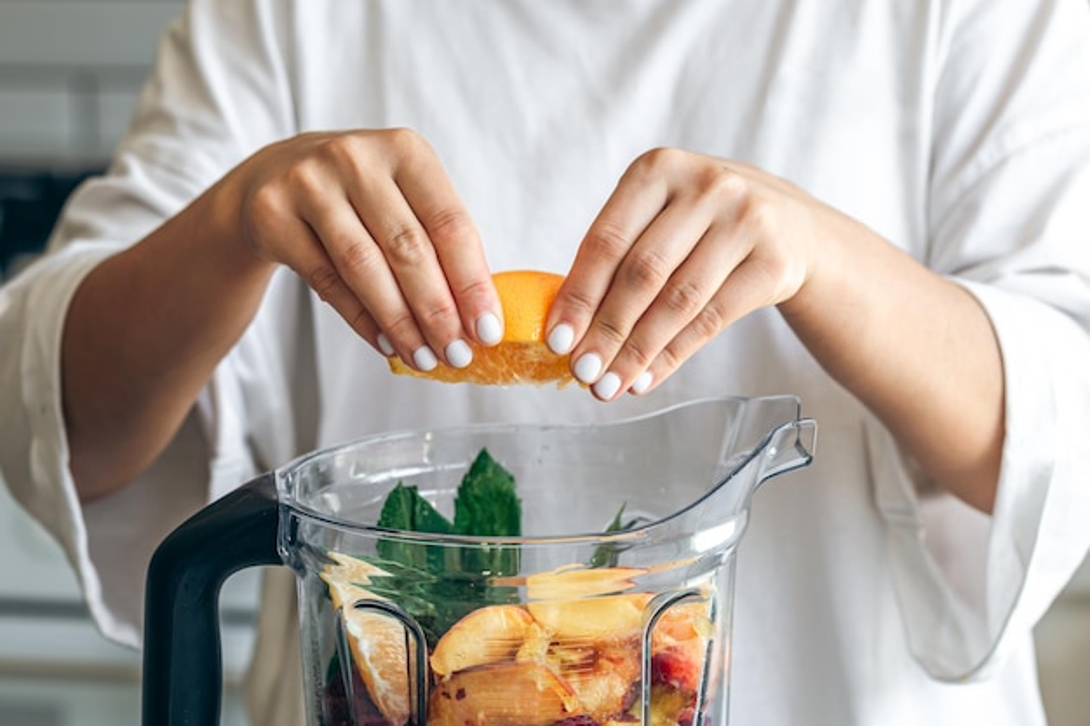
Query: What's the orange half at (516, 338)'s width, in inches? Answer in a sentence.
Result: A grasp on the orange half at (516, 338) requires a jaw opening of about 2.3 inches.
Query: Find the true width of the green mint leaf at (488, 500). (in inches) Answer in a sentence.
Result: The real width of the green mint leaf at (488, 500) is roughly 1.3 inches.
Query: What's the camera depth reading for the orange half at (516, 338), in inches? Answer in a sentence.
Result: The depth of the orange half at (516, 338) is 31.1 inches.
